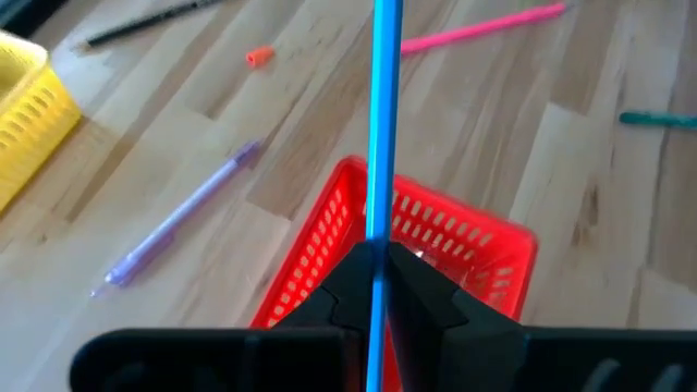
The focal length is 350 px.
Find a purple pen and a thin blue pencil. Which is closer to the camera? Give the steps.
Purple pen: pixel (178, 220), depth: about 23.9 cm
Thin blue pencil: pixel (383, 120), depth: about 9.2 cm
Depths: 9.2 < 23.9
Closer: thin blue pencil
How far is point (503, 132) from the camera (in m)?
0.265
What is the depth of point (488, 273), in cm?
20.3
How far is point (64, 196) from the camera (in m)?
0.244
